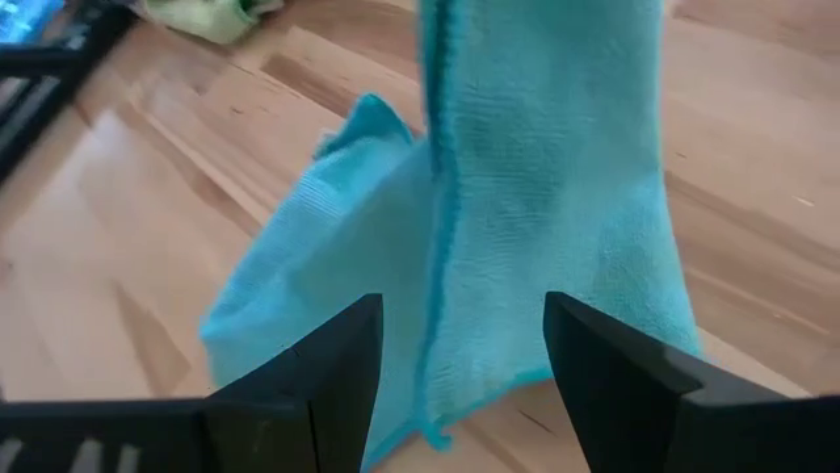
Determine the axial distance between the fingertips and the hanging blue towel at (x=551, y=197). Measure in centimetres. Reply in plain English. -> Looks like 7.3 centimeters.
pointing at the hanging blue towel: required horizontal and vertical move
Measure in centimetres. Reply in plain English. -> Move the gripper 4.0 centimeters to the right and 1.0 centimeters up.
